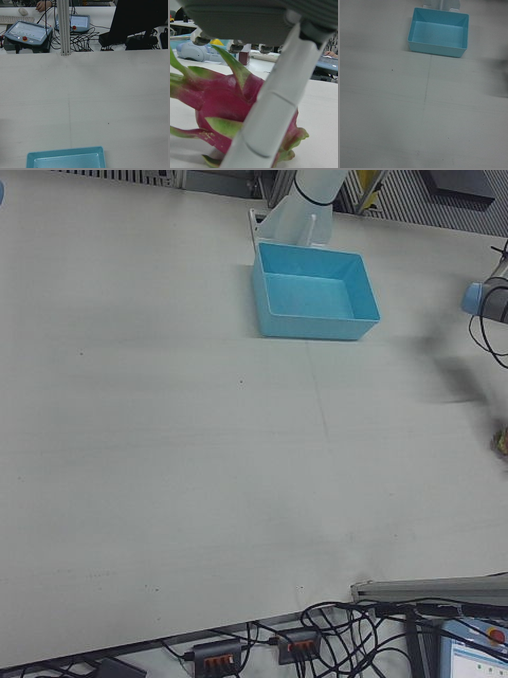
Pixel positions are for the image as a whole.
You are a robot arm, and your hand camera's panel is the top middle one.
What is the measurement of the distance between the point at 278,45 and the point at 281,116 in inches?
1.93

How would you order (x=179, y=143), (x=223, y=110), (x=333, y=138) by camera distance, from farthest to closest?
1. (x=333, y=138)
2. (x=179, y=143)
3. (x=223, y=110)

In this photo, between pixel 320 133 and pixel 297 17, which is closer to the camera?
pixel 297 17

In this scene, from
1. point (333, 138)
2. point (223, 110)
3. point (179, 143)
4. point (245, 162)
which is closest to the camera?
point (245, 162)

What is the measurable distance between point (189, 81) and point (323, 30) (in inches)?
4.23

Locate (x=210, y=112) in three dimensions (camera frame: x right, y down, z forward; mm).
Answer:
(-34, 22, 124)

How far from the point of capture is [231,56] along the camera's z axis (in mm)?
129

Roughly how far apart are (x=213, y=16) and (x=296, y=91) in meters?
0.052

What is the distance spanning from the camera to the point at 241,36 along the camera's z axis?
9.1 centimetres

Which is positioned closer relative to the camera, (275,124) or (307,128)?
(275,124)

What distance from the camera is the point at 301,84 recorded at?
6.7 cm

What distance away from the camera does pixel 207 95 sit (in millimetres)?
130

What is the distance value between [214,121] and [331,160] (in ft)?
0.527

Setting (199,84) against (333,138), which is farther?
(333,138)

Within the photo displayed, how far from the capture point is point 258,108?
0.223 ft

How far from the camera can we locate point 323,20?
6.2cm

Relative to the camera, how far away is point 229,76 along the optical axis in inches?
5.16

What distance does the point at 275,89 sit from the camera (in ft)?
0.219

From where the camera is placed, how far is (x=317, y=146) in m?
0.218

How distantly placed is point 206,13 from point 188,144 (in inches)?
6.53

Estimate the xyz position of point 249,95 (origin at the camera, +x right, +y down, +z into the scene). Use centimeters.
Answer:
(-0.4, 0.8, 12.0)

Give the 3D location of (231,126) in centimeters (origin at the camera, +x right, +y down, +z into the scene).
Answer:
(-1.6, 3.0, 11.5)
